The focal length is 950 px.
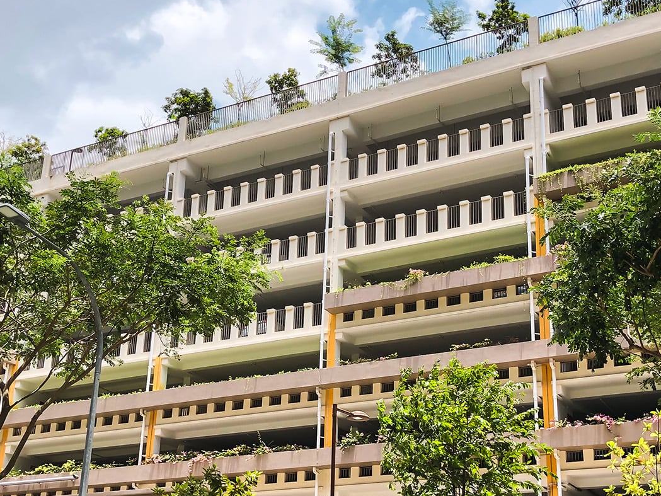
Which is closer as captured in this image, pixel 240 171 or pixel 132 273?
pixel 132 273

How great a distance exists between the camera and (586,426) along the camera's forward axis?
31.8 m

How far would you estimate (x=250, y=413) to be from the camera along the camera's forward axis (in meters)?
39.0

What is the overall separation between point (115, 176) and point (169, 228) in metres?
1.80

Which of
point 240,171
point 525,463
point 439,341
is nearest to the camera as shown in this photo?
point 525,463

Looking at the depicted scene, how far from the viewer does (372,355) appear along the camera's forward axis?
40.5 metres

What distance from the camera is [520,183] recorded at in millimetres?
40511

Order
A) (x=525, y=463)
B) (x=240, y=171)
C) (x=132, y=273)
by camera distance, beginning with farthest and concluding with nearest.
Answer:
1. (x=240, y=171)
2. (x=132, y=273)
3. (x=525, y=463)

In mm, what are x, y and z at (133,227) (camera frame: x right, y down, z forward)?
(-4726, -488, 22804)

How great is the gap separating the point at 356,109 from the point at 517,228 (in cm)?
943

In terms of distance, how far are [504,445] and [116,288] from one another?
9.77m

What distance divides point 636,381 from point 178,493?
1983 centimetres

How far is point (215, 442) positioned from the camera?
41562 mm

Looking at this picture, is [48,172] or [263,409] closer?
[263,409]

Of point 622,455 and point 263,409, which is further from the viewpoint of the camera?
point 263,409

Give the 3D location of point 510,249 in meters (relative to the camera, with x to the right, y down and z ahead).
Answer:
(7.44, 0.10, 39.44)

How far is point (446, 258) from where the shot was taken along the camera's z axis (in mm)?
40735

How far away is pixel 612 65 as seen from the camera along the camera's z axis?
3979 cm

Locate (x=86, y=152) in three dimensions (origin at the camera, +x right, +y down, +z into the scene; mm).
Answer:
(-12611, -4905, 49355)

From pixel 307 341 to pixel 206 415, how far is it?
209 inches

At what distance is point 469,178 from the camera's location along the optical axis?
4123cm

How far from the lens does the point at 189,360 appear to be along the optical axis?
43.2m

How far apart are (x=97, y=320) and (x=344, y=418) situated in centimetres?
1922
